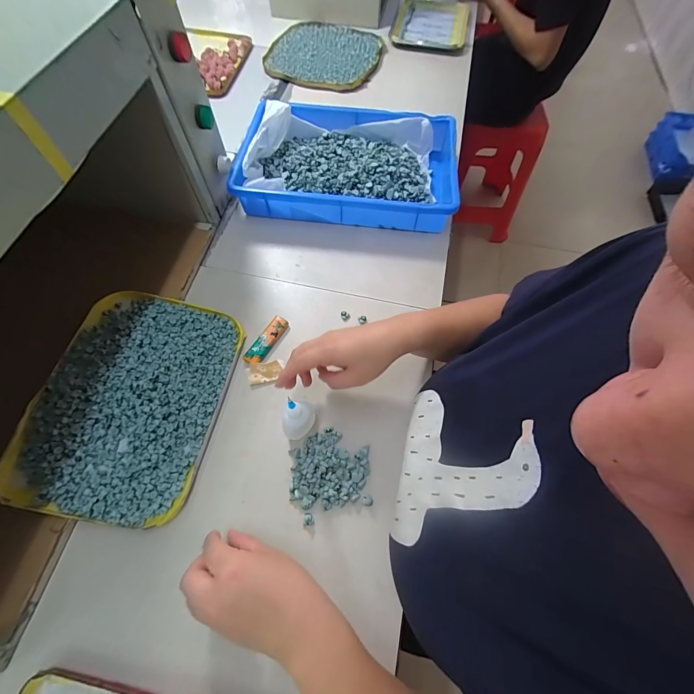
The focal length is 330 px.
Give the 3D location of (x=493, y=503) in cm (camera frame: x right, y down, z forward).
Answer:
(10.8, 11.5, 23.9)

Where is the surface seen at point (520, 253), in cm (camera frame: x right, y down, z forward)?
(89.7, -48.4, 168.5)

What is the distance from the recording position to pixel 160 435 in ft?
1.268

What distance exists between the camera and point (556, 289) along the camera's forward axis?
285mm

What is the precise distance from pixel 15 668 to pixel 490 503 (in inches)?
18.40

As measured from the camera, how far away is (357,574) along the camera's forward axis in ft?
1.131

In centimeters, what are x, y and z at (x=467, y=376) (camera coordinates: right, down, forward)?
(11.6, 2.8, 31.3)

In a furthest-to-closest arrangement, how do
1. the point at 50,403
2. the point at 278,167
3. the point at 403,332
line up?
the point at 278,167 → the point at 50,403 → the point at 403,332

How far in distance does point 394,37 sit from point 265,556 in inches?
44.25

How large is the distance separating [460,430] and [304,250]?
38.1cm

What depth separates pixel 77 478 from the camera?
36.3 centimetres

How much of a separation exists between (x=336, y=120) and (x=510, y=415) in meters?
0.625

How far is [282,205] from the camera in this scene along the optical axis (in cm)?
53.4

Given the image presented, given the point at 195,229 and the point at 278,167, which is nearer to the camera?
the point at 195,229

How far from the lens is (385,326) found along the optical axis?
0.352 meters

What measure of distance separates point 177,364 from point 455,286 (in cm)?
160.8

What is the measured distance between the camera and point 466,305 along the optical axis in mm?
415

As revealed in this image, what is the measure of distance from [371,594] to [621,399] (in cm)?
35.4

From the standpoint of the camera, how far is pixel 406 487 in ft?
1.021

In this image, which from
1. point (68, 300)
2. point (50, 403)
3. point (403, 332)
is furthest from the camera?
point (68, 300)

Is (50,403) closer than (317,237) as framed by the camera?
Yes

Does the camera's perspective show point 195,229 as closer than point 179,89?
No

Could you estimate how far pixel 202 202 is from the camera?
0.517 m
